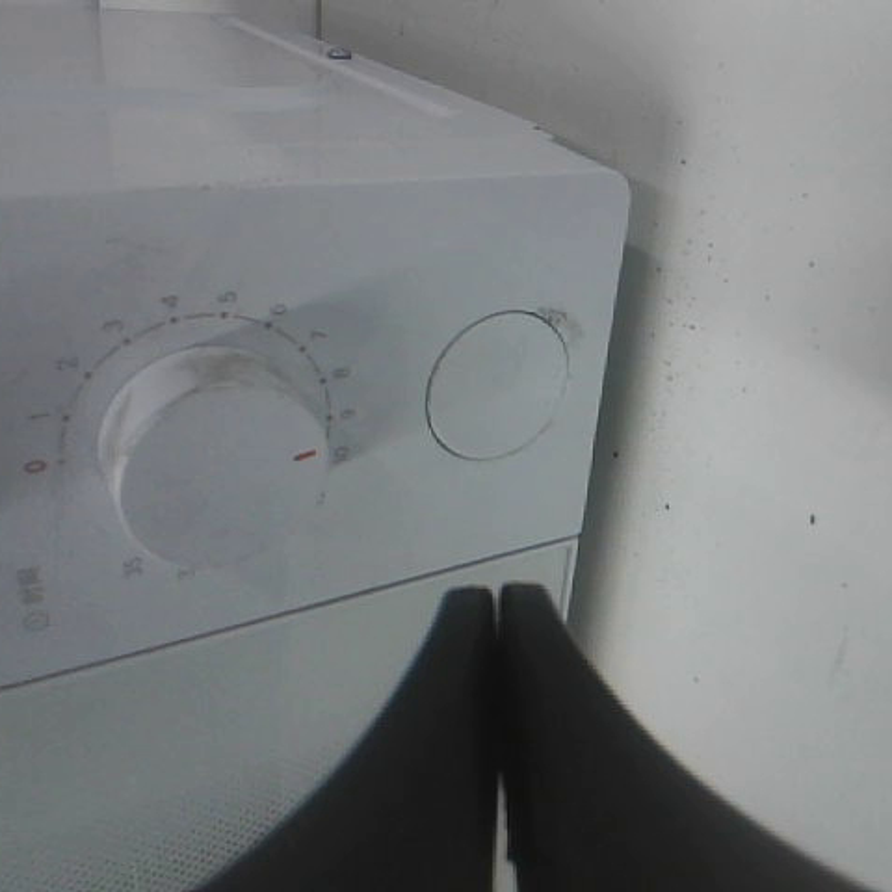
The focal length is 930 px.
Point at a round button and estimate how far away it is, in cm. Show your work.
Location: (497, 385)
Edges: (437, 439), (557, 333)
Apparent span = sqrt((557 - 437)^2 + (439 - 333)^2) = 160 px
Real span ≈ 3.5 cm
Depth = focal length * real span / apparent span = 930 * 3.5 / 160 = 20.3 cm
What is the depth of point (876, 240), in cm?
16.7
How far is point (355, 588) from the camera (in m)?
0.204
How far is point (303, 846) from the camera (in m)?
0.066
